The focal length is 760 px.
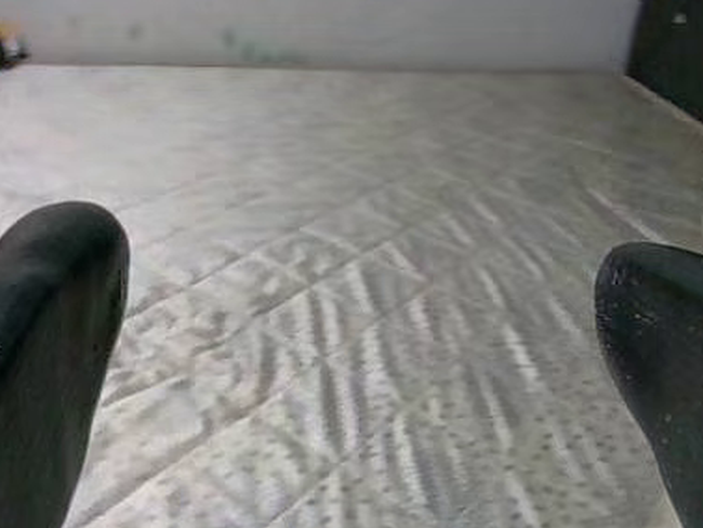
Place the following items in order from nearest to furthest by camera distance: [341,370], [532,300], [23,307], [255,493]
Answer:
[23,307], [255,493], [341,370], [532,300]

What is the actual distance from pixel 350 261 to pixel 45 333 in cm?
79.6

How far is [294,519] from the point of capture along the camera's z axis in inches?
22.15

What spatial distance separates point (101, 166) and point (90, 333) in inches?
39.29

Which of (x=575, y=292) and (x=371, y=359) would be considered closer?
(x=371, y=359)

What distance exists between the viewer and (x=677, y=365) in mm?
86

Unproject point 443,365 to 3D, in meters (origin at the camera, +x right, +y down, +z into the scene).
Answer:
(0.086, 0.095, 0.726)

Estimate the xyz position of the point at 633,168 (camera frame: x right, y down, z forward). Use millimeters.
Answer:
(425, -146, 1151)

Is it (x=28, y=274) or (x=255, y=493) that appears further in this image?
(x=255, y=493)

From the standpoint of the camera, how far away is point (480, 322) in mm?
790

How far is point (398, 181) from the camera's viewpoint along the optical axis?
1.05 metres

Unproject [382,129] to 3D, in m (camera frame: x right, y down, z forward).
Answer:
(0.048, -0.218, 1.211)

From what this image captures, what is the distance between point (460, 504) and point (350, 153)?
643 millimetres

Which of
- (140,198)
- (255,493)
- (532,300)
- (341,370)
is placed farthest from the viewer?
(140,198)

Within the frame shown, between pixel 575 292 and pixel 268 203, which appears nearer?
pixel 575 292

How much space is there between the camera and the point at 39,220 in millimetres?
91

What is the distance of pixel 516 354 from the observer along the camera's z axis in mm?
749

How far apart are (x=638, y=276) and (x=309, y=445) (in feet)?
1.82

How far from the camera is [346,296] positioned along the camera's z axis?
31.89 inches

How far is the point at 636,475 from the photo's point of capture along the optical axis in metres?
0.63

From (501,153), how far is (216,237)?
0.49 metres

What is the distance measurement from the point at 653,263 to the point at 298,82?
133.4cm

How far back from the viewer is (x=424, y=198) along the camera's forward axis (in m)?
1.02
